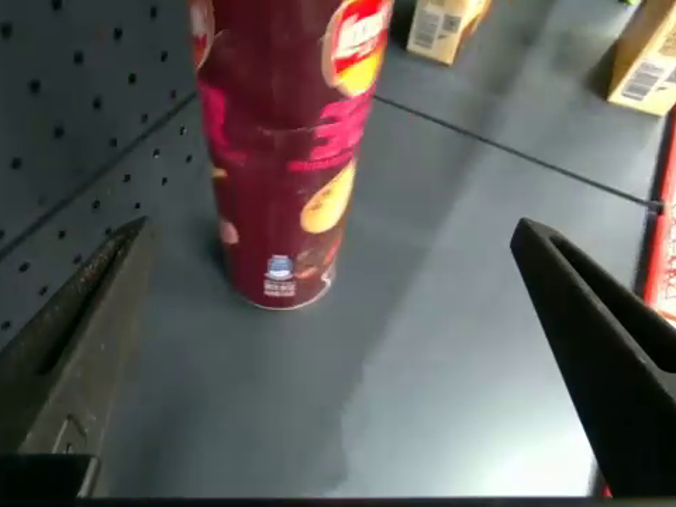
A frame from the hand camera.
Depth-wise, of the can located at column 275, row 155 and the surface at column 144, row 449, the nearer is the can located at column 275, row 155.
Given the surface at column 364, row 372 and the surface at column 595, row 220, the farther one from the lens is the surface at column 595, row 220.
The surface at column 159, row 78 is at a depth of 246 millimetres.
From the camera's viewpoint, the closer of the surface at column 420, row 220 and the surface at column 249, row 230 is the surface at column 249, row 230.
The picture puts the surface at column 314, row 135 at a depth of 166 millimetres.
